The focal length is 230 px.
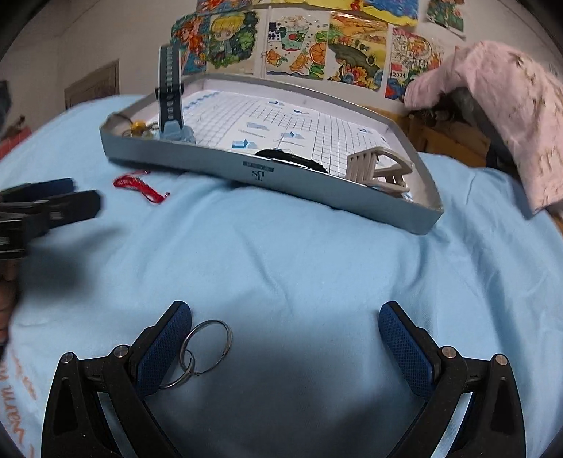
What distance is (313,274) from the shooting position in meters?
0.132

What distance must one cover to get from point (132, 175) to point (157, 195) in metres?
0.057

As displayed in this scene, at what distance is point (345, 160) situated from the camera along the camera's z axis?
23.8cm

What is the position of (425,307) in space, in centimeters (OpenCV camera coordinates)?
(8.5, 4.5, 10.6)

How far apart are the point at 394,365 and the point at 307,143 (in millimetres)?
233

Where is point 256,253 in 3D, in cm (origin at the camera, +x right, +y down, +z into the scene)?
(-1.6, 1.5, 14.0)

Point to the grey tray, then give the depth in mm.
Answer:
(267, 172), 169 mm

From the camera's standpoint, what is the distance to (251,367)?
3.38 inches

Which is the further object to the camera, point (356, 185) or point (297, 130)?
point (297, 130)

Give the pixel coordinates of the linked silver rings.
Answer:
[205,346]

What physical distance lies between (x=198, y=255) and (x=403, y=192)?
161 millimetres

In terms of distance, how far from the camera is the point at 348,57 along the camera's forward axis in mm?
729

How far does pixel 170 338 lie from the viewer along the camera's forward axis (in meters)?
0.078

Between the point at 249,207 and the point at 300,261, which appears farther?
the point at 249,207

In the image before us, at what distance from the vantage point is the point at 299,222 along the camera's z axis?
6.45 inches

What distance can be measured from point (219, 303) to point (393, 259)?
11.7cm

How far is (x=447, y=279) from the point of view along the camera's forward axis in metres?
0.120

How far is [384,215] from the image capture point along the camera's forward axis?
0.172 meters

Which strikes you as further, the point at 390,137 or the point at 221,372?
the point at 390,137
